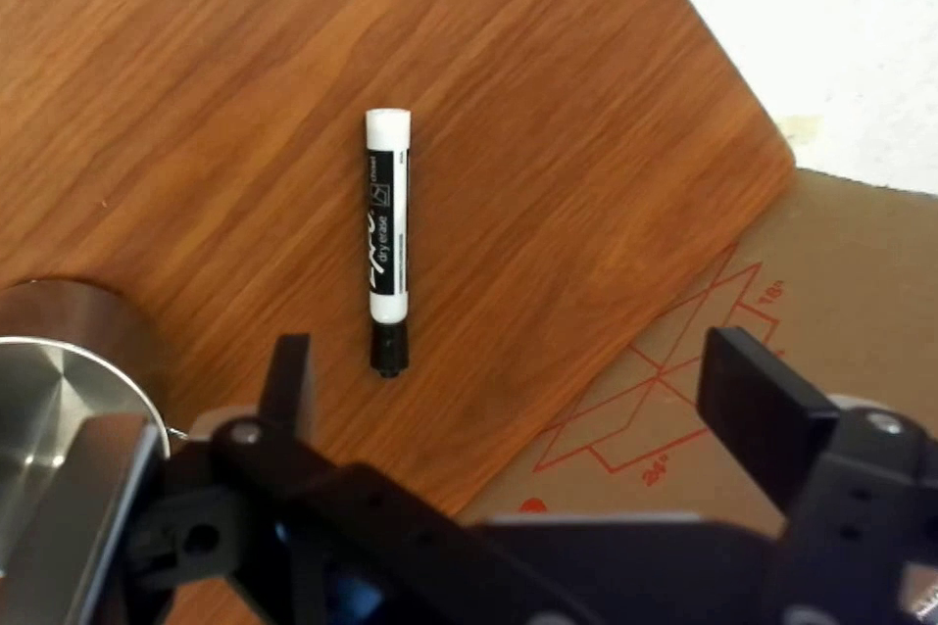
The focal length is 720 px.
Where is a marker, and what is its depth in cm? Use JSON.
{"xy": [387, 121], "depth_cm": 29.9}
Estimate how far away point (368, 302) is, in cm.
33.5
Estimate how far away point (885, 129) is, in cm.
37.5
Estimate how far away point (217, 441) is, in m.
0.11
